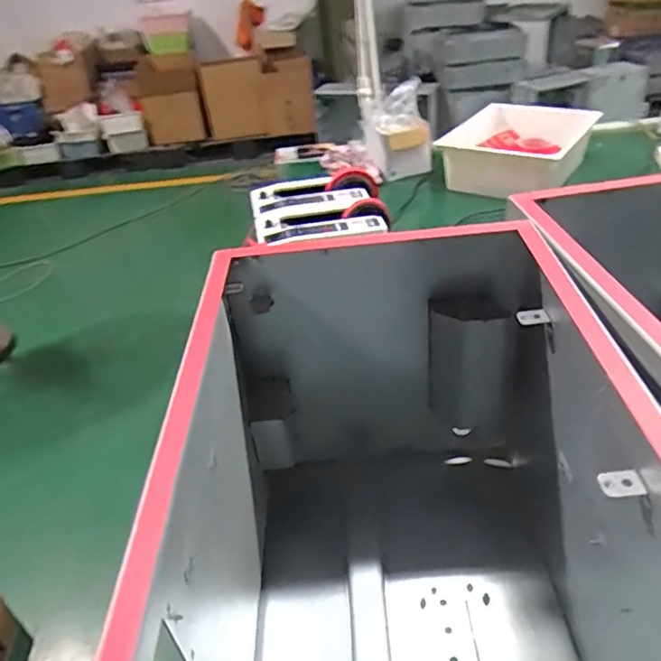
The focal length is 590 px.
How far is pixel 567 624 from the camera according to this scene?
554 mm

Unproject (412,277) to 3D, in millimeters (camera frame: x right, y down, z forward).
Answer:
(82, -53, 595)

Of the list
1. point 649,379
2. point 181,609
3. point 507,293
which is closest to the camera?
point 181,609

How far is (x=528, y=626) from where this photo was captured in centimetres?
55.6

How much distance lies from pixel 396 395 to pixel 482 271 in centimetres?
19.0

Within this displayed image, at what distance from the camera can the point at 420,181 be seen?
1453 mm

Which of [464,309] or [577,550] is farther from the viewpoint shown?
[464,309]

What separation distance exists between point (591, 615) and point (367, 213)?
2.161 ft

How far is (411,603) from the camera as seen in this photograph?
585mm

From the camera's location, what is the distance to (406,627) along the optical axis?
22.26 inches

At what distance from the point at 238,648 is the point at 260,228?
25.25 inches

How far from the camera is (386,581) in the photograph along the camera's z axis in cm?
60.7

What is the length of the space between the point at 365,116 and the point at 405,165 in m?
0.17

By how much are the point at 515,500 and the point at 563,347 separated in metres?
0.27

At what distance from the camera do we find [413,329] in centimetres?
64.3

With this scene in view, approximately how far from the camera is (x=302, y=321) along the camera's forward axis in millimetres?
618

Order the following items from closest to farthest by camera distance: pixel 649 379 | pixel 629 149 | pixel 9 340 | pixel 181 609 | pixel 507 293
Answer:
pixel 181 609 < pixel 649 379 < pixel 507 293 < pixel 629 149 < pixel 9 340

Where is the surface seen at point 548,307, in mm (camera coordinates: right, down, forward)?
(196, -21, 531)

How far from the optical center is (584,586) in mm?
529

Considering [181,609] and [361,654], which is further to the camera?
[361,654]

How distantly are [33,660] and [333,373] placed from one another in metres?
1.17

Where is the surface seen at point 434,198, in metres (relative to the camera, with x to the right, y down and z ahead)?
(0.250, -0.317, 1.413)

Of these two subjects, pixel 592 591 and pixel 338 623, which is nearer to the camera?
pixel 592 591
